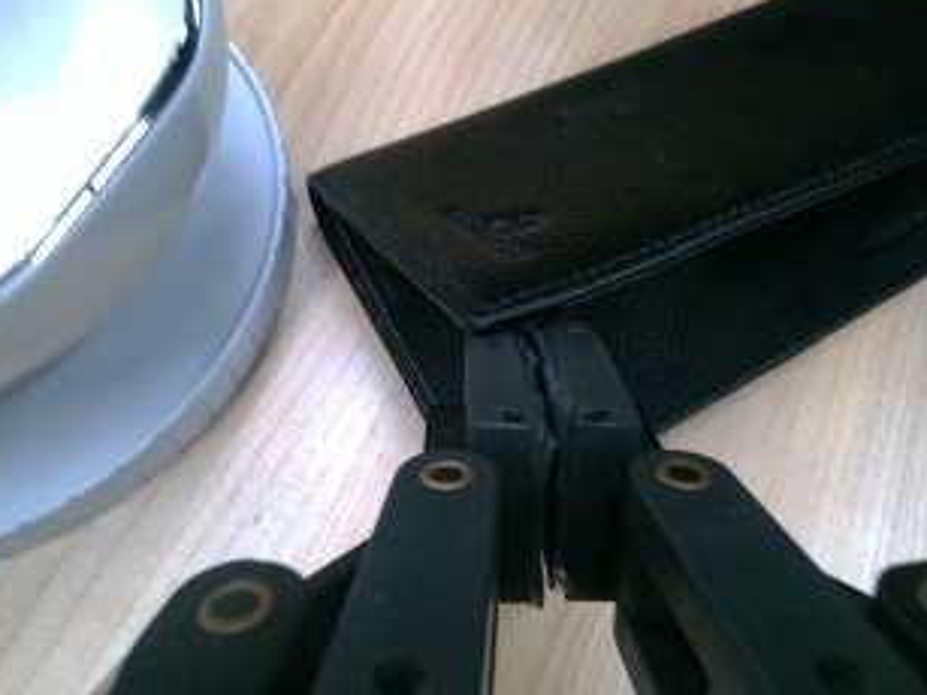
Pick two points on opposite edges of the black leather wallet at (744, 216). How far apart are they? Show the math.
Actual size ≈ 9.1 cm
Edge pixels: (677, 38), (795, 352)
Size in the image = √((795 - 677)² + (352 - 38)²) = 335 px
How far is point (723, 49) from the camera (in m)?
0.173
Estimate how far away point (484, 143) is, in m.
0.155
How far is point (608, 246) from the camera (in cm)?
10.2
